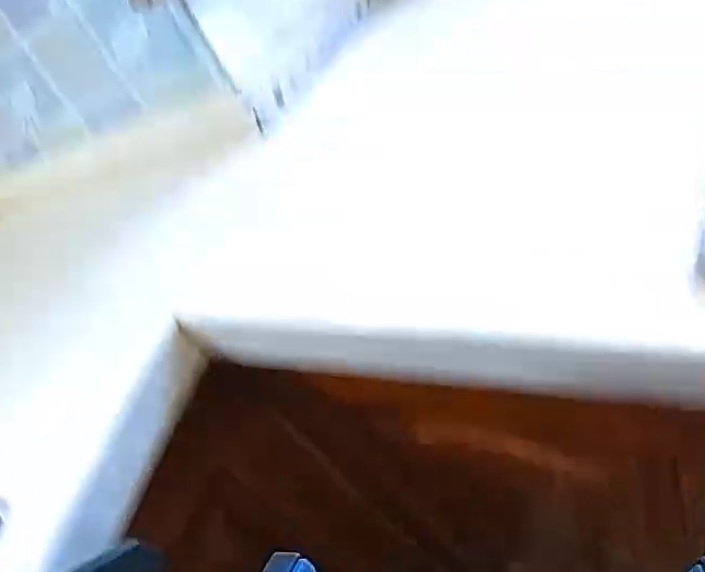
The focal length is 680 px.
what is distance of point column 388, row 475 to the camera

52.9 centimetres.

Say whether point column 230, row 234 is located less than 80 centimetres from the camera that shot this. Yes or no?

Yes.

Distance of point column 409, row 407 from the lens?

40.9 centimetres.

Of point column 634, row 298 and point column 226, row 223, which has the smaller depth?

Point column 634, row 298.

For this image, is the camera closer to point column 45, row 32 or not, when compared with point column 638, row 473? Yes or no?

No.

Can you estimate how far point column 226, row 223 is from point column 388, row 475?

23.5 centimetres.

